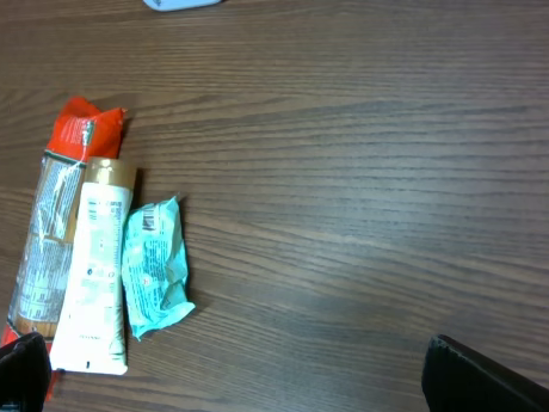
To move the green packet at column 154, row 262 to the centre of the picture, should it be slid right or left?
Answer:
right
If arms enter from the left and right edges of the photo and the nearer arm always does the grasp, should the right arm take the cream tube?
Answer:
no
